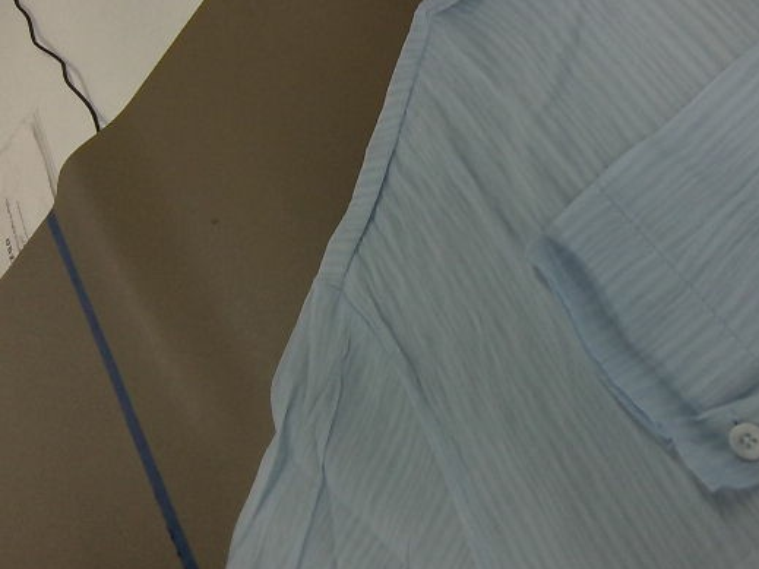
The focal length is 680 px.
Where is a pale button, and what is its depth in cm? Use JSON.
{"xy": [749, 441], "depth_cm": 23.1}
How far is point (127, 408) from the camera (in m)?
0.403
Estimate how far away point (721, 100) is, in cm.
24.9
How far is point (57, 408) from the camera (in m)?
0.439
